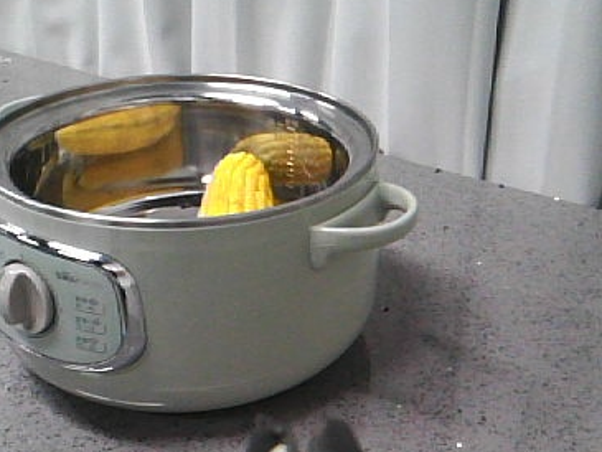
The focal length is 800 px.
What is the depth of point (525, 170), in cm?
74.4
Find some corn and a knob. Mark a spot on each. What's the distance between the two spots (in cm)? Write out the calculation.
Corn: pixel (241, 187), depth ≈ 50.2 cm
Knob: pixel (25, 296), depth ≈ 42.3 cm
Offset in the image plane ≈ 12.5 cm
Depth offset = 50.2 − 42.3 = 7.9 cm
Straight-line distance = √(offset in the image plane² + depth offset²) = √(12.5² + 7.9²) = 14.8 cm
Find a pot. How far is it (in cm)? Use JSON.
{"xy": [134, 302], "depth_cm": 40.1}
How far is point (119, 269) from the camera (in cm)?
39.7
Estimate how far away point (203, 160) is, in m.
0.59
